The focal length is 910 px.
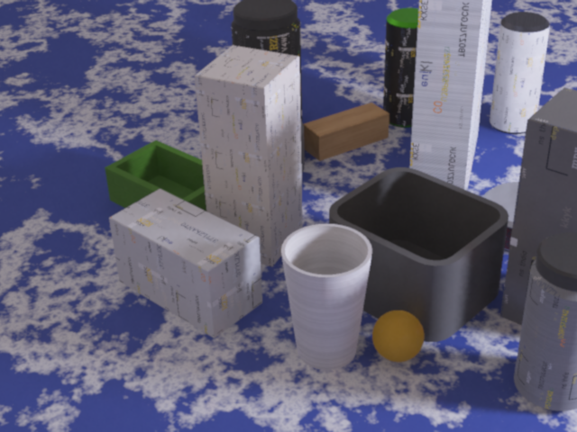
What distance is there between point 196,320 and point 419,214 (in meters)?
0.239

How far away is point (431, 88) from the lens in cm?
86.8

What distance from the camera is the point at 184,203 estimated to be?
843 millimetres

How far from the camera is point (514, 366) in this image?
76.3 cm

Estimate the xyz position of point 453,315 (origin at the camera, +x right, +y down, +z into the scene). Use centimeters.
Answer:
(14.0, 8.5, 78.3)

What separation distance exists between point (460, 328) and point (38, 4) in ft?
3.250

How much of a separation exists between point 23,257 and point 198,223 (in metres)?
0.208

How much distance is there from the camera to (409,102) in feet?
3.550

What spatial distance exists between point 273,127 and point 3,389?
0.322 meters

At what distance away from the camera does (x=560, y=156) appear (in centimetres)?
70.2

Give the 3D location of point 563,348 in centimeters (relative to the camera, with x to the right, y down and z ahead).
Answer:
(20.2, 9.8, 67.9)

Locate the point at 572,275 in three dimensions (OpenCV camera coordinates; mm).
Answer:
(198, 42, 646)

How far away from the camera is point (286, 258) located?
0.717 metres

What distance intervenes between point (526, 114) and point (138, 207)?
0.485 meters

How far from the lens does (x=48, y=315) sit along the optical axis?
83.1cm

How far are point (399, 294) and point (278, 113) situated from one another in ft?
0.629

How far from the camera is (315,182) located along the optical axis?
3.312 feet

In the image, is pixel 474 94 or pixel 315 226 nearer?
pixel 315 226

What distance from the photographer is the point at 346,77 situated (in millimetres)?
1225
